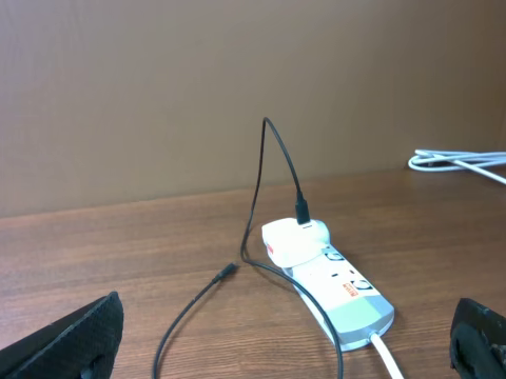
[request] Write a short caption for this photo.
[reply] Power strip and cables on a wooden table
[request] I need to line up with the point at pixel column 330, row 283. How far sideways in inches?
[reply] right by 1.6 inches
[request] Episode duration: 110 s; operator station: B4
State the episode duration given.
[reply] 110 s
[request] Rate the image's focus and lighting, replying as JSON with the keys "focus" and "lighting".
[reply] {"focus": "mostly sharp", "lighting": "even and adequate"}
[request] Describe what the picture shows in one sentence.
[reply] A white power strip with a black plug or adapter on it sits on a brown wooden surface among black and white cables, with dark gripper fingers at the lower corners.
